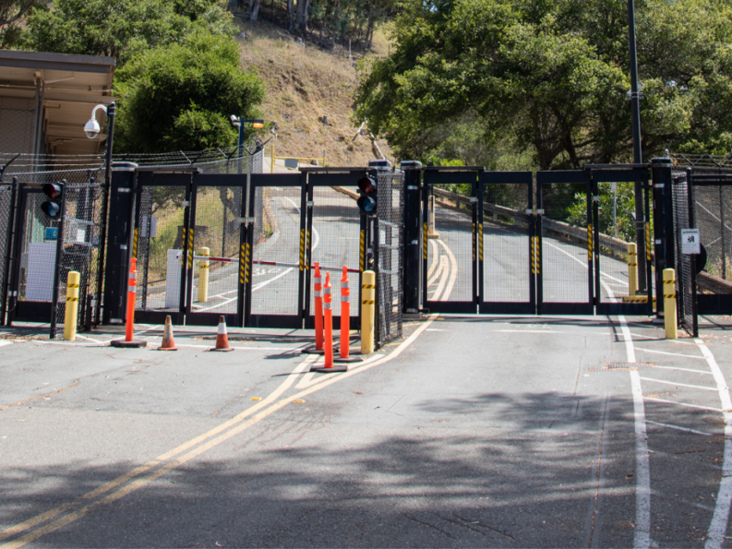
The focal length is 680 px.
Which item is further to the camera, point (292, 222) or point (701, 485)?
point (292, 222)

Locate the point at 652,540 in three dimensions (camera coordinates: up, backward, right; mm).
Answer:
(-1645, -4198, 1771)

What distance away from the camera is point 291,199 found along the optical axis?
14.0m

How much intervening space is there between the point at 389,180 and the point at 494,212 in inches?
133

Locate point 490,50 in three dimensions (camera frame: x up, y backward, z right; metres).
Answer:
(10.08, -30.66, 5.60)

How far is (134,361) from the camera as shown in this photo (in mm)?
10532

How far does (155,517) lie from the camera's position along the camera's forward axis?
455 cm

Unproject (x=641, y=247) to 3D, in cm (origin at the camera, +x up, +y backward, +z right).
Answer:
(60, -1515, 614)

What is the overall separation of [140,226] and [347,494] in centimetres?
1052

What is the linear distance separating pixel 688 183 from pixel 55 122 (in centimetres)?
2277

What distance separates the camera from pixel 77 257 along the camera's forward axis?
1350 centimetres

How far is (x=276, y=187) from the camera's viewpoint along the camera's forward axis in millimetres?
14063

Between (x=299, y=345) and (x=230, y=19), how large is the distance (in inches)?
2110

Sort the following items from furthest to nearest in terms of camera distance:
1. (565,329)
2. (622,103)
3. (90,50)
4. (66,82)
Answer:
1. (90,50)
2. (622,103)
3. (66,82)
4. (565,329)

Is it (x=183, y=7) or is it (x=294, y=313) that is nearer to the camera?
(x=294, y=313)

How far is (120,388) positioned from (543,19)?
26629 millimetres

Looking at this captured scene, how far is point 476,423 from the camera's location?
23.1 feet

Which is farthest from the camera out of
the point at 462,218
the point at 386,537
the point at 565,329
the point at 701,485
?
the point at 462,218

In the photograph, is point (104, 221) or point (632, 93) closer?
point (104, 221)

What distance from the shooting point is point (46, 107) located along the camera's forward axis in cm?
2283

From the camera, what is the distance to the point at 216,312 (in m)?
14.3

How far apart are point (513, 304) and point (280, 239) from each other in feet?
16.4

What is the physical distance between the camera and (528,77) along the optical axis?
1136 inches
